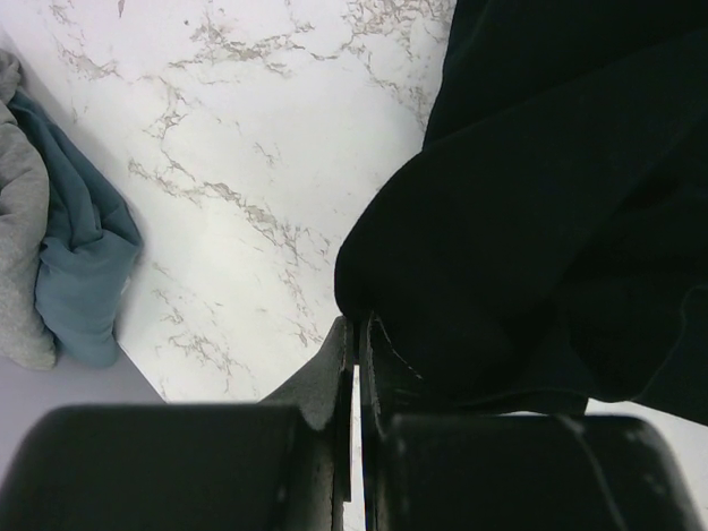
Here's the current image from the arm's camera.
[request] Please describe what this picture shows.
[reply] The picture shows a dark gripper at a piece of black fabric on a white marble-patterned surface, with grey and teal fabric lying off to the left.
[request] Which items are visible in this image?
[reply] The items in view are a black cloth, a grey and teal bundle of fabric, a white marble-patterned surface, and the dark jaws of a gripper.
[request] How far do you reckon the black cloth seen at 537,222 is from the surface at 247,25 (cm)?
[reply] Roughly 20.4 centimeters.
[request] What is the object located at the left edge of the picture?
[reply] It is a bundle of grey and blue-teal fabric.
